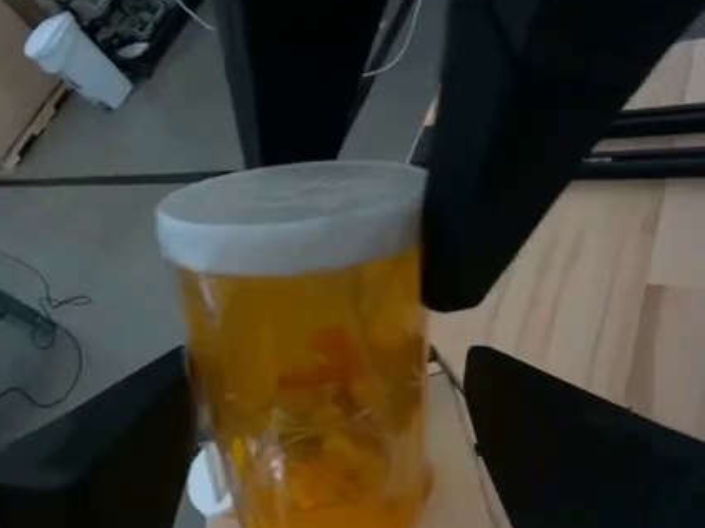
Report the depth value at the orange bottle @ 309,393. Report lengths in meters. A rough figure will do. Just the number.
0.08
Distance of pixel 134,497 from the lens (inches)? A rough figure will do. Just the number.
3
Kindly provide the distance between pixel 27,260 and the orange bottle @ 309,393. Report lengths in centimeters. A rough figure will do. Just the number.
351
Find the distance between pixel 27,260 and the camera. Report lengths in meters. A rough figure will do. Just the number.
3.01
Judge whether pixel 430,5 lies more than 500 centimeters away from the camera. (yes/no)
No.
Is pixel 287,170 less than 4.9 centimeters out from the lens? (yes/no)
No.
